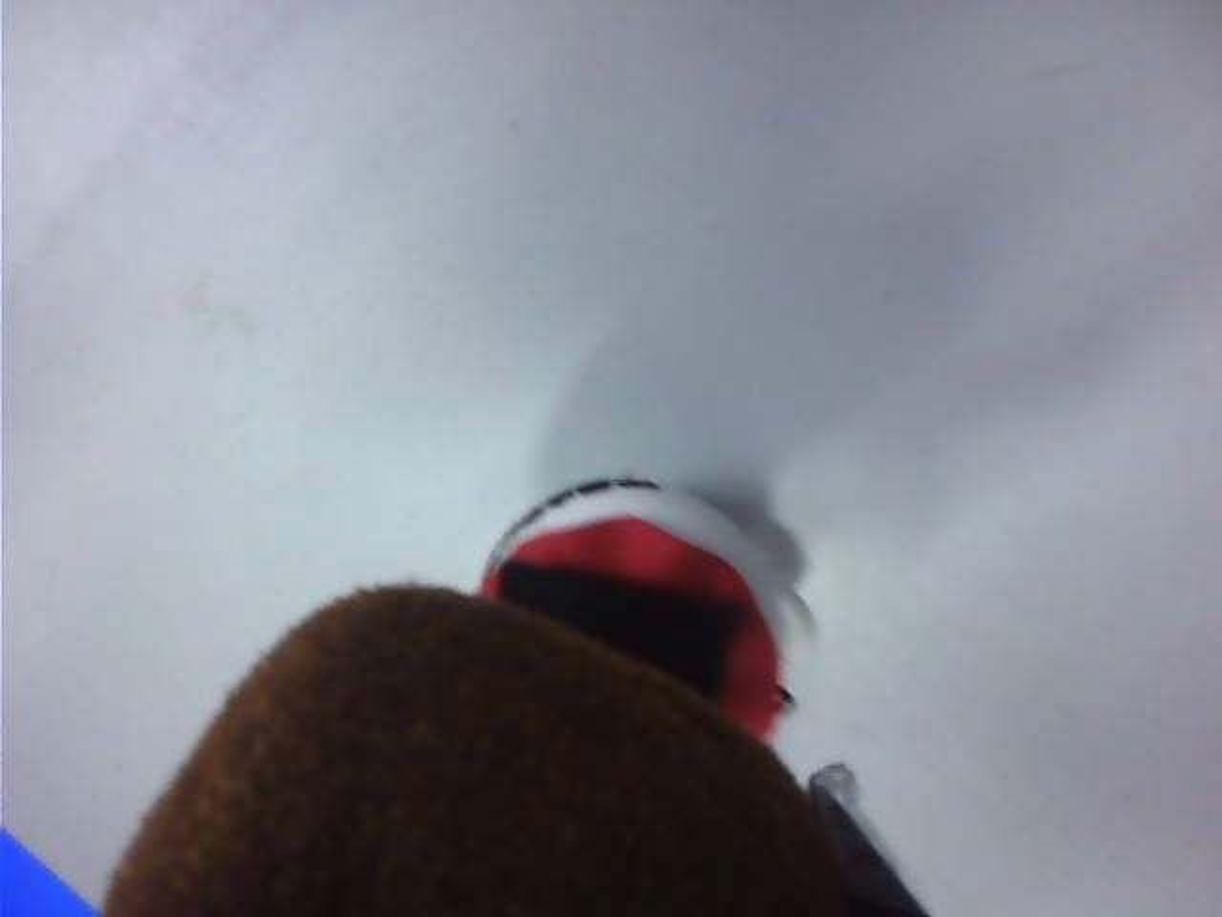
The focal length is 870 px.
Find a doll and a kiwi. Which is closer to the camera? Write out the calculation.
Doll: pixel (642, 602), depth ≈ 12.8 cm
Kiwi: pixel (480, 784), depth ≈ 6.9 cm
Comparison: 6.9 < 12.8
Closer to the camera: kiwi
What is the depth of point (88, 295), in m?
0.186
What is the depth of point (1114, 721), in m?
0.177
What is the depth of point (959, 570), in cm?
17.4
